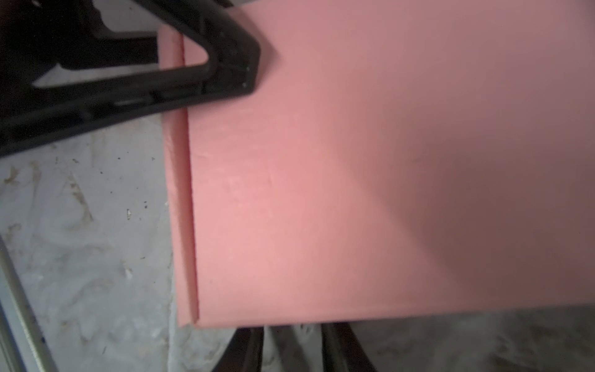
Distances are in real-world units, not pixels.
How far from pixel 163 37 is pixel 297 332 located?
0.418 ft

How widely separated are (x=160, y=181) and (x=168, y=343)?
8.1 cm

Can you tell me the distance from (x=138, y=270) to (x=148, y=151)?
0.212ft

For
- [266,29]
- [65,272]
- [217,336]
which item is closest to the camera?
[266,29]

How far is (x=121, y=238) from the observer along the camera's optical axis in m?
0.12

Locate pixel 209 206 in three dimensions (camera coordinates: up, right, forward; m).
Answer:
(-0.007, -0.028, 0.070)

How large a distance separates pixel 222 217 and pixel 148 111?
0.04 meters

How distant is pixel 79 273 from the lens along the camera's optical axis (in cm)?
12.2

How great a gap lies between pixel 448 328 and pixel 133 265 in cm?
15.8

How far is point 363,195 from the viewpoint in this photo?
63 millimetres

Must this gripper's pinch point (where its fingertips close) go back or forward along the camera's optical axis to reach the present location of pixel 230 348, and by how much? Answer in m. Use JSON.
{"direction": "back", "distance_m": 0.031}

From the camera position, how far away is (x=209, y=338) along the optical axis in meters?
0.10

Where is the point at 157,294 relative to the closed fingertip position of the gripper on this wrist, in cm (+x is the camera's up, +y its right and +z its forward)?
(-0.5, -7.1, 1.8)

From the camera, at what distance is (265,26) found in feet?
0.25

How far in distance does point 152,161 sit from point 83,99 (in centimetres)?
7.8

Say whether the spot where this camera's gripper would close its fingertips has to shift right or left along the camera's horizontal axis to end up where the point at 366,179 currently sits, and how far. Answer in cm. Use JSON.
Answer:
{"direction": "right", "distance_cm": 2.4}

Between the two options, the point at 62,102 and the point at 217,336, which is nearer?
the point at 62,102

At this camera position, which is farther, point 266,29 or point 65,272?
point 65,272

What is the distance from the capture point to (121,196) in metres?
0.12

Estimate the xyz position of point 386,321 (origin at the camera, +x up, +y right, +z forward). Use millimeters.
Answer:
(-57, 42, 92)

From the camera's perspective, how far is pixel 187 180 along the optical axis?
7.3 cm

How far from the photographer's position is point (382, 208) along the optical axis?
61 millimetres

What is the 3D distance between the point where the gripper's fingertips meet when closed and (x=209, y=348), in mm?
49

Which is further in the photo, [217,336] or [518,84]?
[217,336]

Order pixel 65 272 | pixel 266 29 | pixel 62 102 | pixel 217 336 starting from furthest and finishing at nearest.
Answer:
pixel 65 272, pixel 217 336, pixel 266 29, pixel 62 102

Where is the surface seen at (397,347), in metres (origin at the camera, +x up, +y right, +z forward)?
(-0.066, 0.045, 0.090)

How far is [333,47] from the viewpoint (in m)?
0.07
